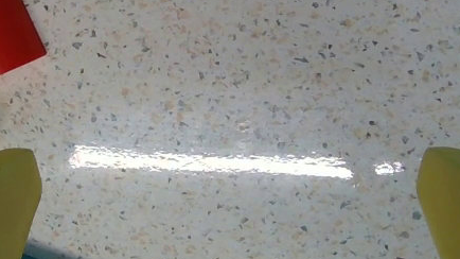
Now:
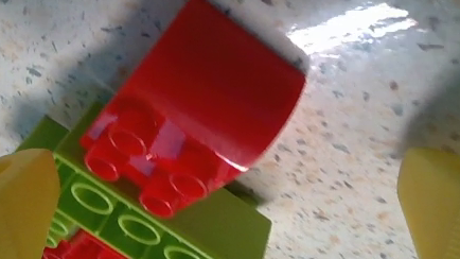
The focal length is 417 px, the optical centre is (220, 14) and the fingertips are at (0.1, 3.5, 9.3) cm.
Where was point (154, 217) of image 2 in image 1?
out of view
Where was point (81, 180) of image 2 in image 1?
out of view
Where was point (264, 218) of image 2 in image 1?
out of view
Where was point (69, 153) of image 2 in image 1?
out of view
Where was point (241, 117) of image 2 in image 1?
[5, 50]
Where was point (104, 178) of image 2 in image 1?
out of view
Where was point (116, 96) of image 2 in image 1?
out of view
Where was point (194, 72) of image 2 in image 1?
out of view
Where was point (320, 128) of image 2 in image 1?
[41, 86]
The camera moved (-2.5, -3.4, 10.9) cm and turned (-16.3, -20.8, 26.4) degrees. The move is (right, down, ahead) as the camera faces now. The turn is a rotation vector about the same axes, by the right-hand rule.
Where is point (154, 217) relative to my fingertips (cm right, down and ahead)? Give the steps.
In image 1: out of view, so can't triangulate
Depth ~ 10.5 cm
Right of the camera = (x - centre x) * depth / focal length = (154 - 220) * 10.5 / 417 = -1.7 cm
Down from the camera = (y - centre y) * depth / focal length = (217 - 14) * 10.5 / 417 = 5.1 cm
From the fingertips = (right, down, depth) - fingertips = (-1.7, 5.1, 10.5) - (0.1, 3.5, 9.3) = (-1.8, 1.6, 1.2) cm
Between the fingers? no
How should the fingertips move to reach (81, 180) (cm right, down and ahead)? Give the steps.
In image 1: out of view, so can't triangulate
Depth ~ 11.3 cm
Right of the camera = (x - centre x) * depth / focal length = (81 - 220) * 11.3 / 417 = -3.8 cm
Down from the camera = (y - centre y) * depth / focal length = (180 - 14) * 11.3 / 417 = 4.5 cm
From the fingertips = (right, down, depth) - fingertips = (-3.8, 4.5, 11.3) - (0.1, 3.5, 9.3) = (-3.9, 1.0, 2.0) cm
Between the fingers? maybe
